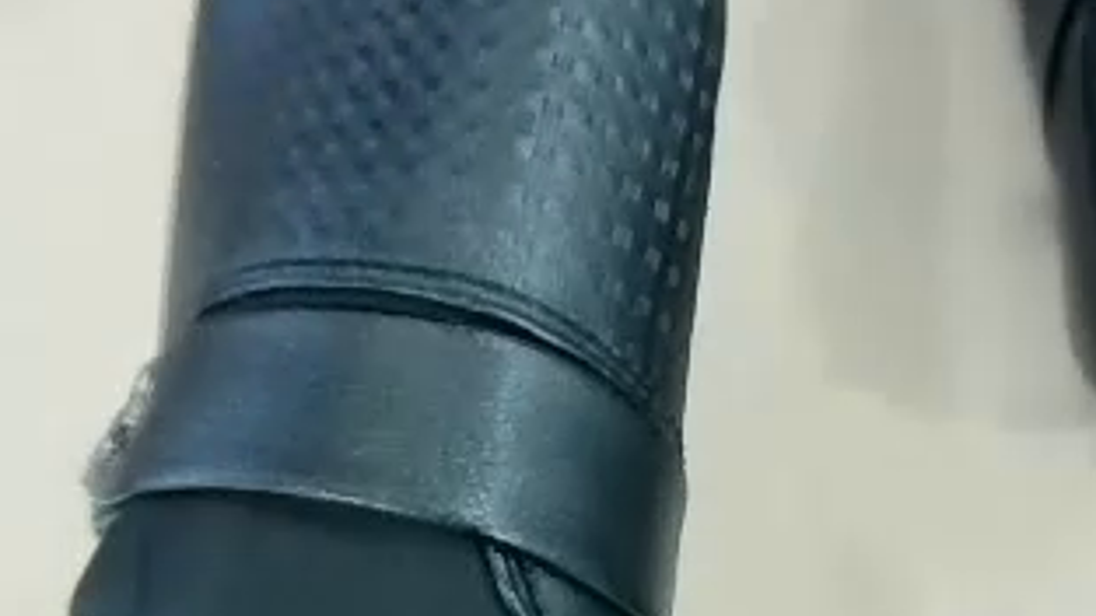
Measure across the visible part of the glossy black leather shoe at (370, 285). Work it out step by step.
Actual size ≈ 5.7 cm
Edge pixels: (174, 261), (689, 325)
Apparent size = √((689 - 174)² + (325 - 261)²) = 519 px
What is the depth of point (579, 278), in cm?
12.8
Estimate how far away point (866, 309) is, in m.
0.396
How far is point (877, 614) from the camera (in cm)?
40.7
